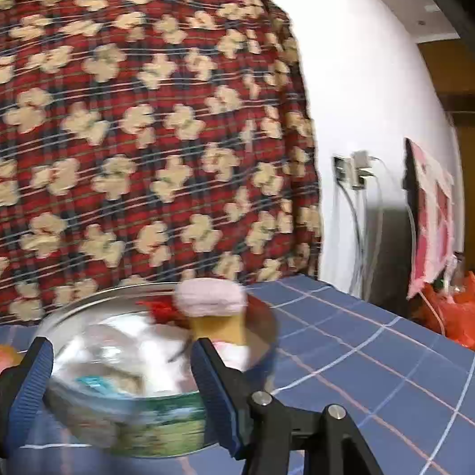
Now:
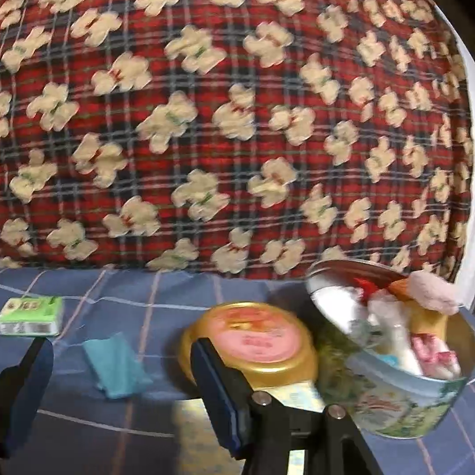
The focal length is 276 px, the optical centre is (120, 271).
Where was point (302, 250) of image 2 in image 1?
[95, 287]
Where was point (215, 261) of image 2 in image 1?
[14, 313]
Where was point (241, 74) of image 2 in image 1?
[3, 148]
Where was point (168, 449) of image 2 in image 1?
out of view
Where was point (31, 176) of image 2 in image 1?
out of view
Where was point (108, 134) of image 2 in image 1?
out of view
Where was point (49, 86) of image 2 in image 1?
out of view
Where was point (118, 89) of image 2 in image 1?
out of view
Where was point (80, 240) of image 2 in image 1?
out of view
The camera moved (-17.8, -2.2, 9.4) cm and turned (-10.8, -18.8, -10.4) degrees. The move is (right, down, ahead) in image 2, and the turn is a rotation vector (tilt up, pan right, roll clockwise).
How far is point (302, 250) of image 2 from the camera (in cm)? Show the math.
In image 1: (95, 287)
Lens distortion: too large to triangulate
Depth ≈ 37.7 cm
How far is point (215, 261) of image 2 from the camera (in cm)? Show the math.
In image 1: (14, 313)
Lens distortion: too large to triangulate
Depth ≈ 40.9 cm
